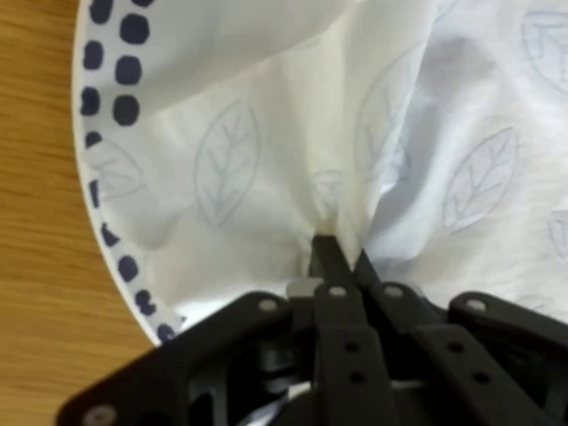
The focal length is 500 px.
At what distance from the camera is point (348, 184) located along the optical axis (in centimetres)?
15.5

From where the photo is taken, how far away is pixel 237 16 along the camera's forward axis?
14.9 cm

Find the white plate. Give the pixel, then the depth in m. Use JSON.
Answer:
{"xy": [110, 45], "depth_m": 0.137}

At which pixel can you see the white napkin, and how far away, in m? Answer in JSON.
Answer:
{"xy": [491, 106], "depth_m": 0.168}

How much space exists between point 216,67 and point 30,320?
0.108 m

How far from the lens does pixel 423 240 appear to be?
0.573 ft

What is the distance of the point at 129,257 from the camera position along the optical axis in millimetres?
157

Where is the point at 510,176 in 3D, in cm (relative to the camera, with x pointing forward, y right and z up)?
(17.6, 7.6, 1.2)

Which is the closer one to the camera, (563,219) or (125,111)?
(125,111)

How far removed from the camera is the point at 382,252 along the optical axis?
0.562 feet

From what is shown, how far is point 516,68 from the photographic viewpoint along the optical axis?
0.550ft

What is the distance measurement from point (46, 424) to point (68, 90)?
122mm

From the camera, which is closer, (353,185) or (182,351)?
(182,351)

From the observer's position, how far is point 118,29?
137 millimetres

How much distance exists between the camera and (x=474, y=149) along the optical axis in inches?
6.73

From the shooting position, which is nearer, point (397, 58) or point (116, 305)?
point (397, 58)

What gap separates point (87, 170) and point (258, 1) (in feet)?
0.236

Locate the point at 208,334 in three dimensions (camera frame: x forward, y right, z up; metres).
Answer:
(0.107, -0.017, -0.026)

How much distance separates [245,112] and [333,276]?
0.059 m
